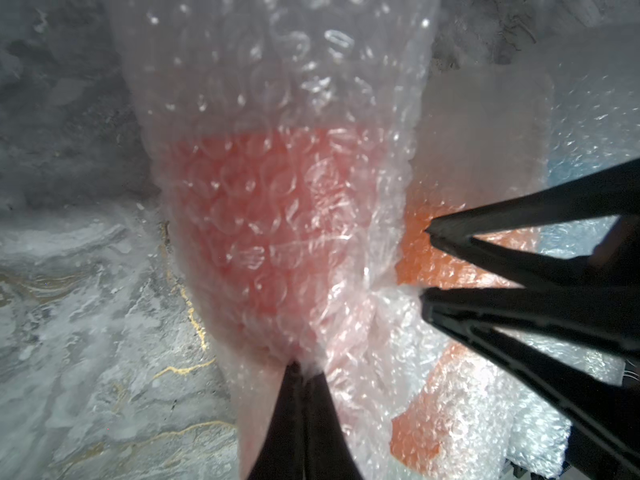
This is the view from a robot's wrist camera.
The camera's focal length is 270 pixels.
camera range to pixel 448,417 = 0.173 m.
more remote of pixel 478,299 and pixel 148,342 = Pixel 148,342.
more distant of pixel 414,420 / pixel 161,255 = Pixel 414,420.
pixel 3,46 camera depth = 0.103 m.
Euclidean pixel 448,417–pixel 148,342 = 0.186 m.
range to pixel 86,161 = 0.124 m.
